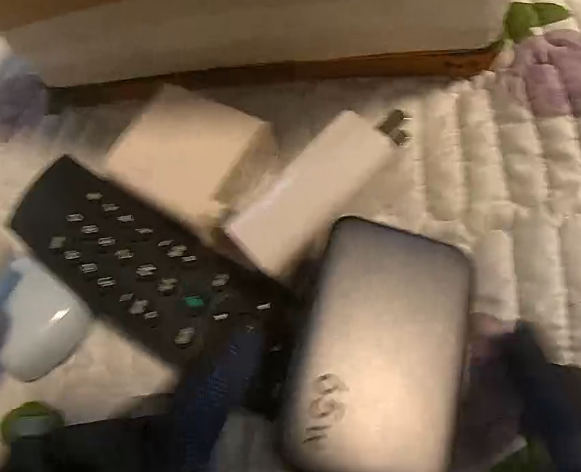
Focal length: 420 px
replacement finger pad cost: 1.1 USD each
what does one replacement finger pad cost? 1.1 USD
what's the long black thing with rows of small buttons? It's a remote control.
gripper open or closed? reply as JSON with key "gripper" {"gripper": "open"}
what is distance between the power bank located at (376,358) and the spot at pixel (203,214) approx. 3.0 inches
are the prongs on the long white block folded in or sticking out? The prongs are sticking out.
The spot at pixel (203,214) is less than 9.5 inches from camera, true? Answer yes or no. yes
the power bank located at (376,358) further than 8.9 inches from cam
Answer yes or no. no
